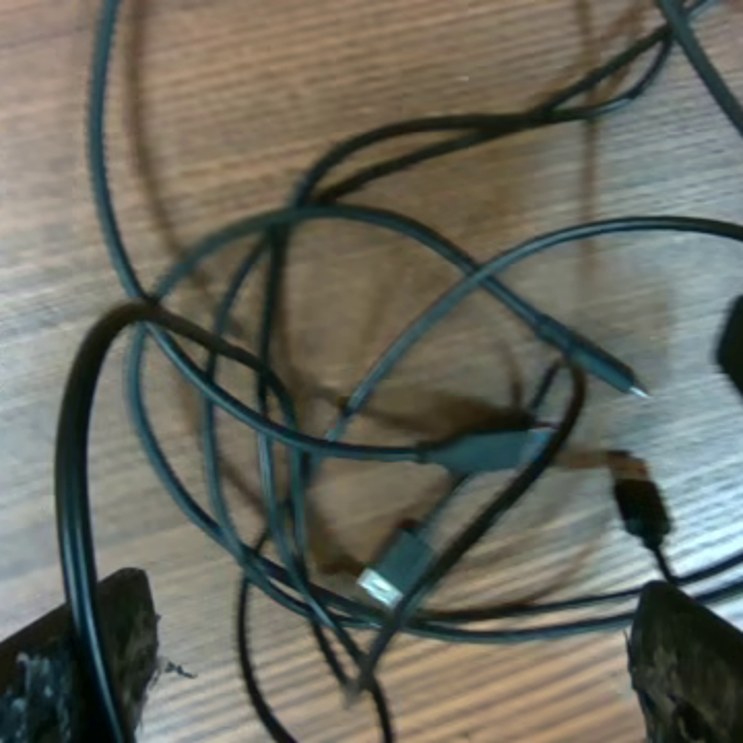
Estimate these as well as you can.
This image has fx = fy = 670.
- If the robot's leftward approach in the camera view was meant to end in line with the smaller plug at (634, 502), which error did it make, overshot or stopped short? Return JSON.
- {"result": "overshot"}
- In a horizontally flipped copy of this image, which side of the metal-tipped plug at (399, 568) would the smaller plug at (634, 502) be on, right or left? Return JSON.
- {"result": "left"}
